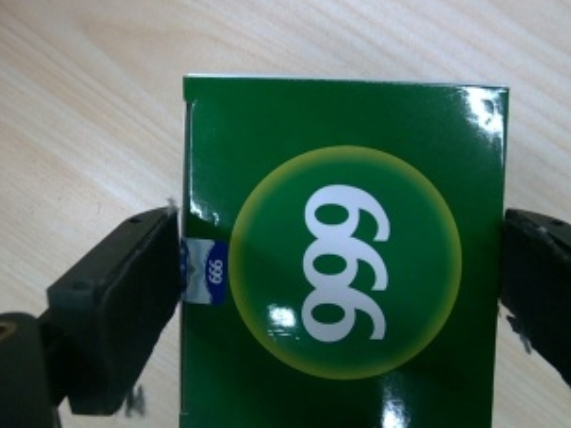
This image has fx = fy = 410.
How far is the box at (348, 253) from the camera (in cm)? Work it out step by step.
Physical size ≈ 6.7 cm
Edges: (182, 251), (497, 256)
Apparent size = √((497 − 182)² + (256 − 251)²) = 315 px
Depth = focal length × physical size ÷ apparent size = 410 × 6.7 ÷ 315 = 8.7 cm
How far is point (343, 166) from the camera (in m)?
0.085
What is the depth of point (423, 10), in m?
0.165
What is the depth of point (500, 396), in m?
0.172
